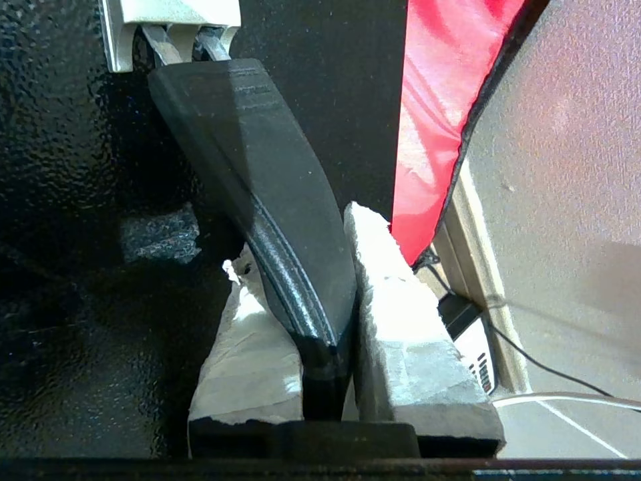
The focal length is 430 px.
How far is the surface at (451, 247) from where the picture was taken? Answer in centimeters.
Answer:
From the viewpoint of this photo, the surface at (451, 247) is 52.6 centimeters away.
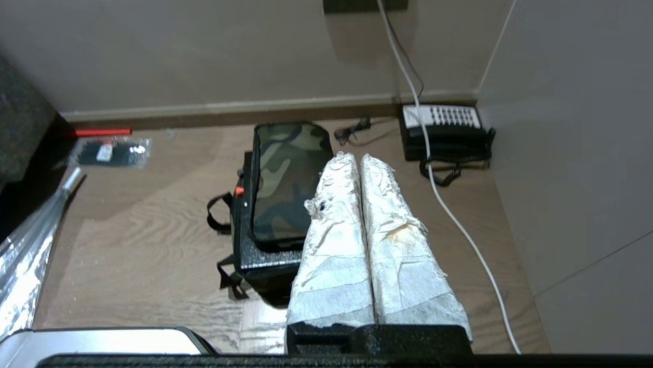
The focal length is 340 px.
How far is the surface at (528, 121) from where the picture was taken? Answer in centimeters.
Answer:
From the viewpoint of this photo, the surface at (528, 121) is 67.3 centimeters away.
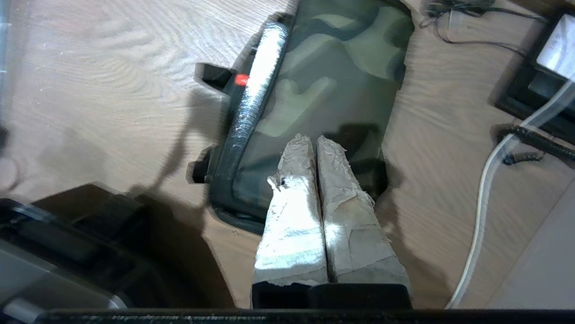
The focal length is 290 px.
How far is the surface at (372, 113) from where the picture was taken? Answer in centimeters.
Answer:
From the viewpoint of this photo, the surface at (372, 113) is 37.7 centimeters away.
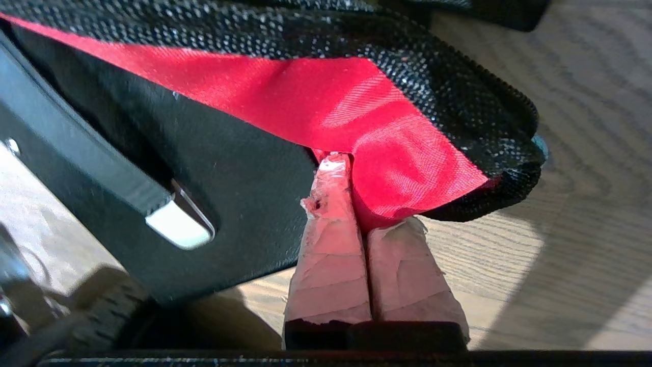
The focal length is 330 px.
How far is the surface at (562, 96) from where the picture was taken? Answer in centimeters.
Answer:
From the viewpoint of this photo, the surface at (562, 96) is 24.0 centimeters away.
